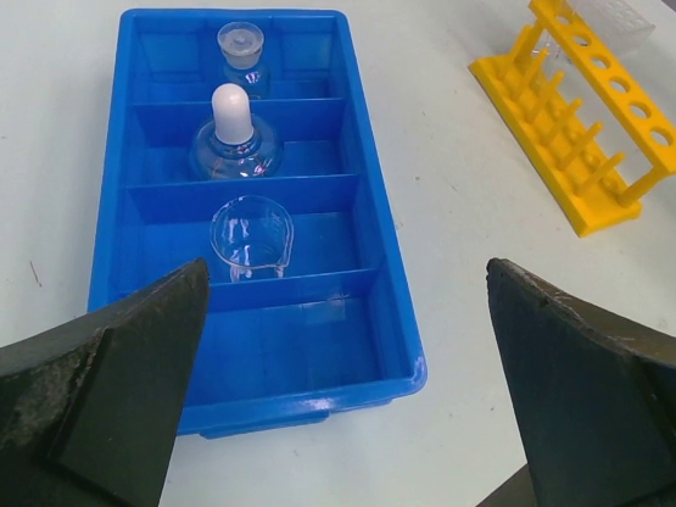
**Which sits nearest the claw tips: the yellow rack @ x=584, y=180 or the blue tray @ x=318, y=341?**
blue tray

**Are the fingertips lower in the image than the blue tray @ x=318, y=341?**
no

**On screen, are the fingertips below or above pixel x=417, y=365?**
above

